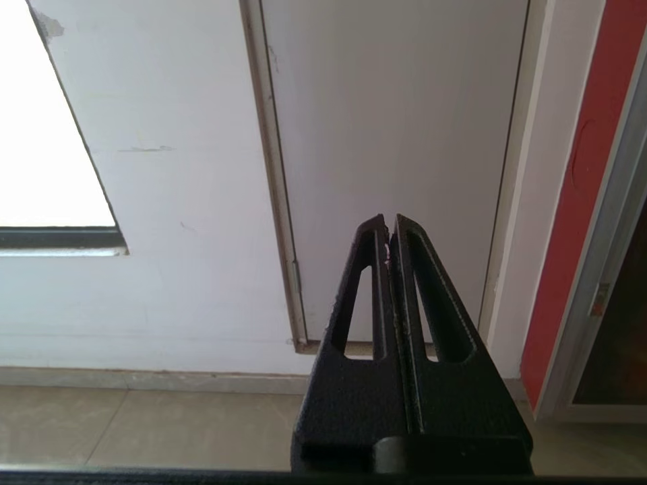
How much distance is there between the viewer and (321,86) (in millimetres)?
941

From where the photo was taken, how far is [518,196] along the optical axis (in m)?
0.98

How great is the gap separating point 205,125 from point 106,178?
1.028ft

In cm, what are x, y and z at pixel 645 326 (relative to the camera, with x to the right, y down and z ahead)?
(69.7, 18.2, 89.9)

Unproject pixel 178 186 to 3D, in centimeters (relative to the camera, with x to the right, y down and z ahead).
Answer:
(-34.7, -13.5, 109.2)

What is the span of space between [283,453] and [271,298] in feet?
1.50

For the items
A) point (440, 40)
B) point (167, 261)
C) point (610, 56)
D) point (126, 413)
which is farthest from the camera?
point (126, 413)

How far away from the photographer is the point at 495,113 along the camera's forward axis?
0.92 meters

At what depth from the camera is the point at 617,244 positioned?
79.7 centimetres

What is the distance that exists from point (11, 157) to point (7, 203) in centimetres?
16.3

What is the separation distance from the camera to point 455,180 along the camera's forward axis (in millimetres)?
1011

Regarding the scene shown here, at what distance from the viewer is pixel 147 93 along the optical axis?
973 mm

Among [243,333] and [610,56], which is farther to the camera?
[243,333]

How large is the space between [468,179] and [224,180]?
0.57m

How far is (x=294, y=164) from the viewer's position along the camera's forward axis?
1.05 m

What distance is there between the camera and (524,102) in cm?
89.3

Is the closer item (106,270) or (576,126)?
(576,126)

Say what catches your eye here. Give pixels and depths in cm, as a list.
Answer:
- plain white door [389, 135]: 97.6 cm
- red strip [581, 188]: 83.7 cm
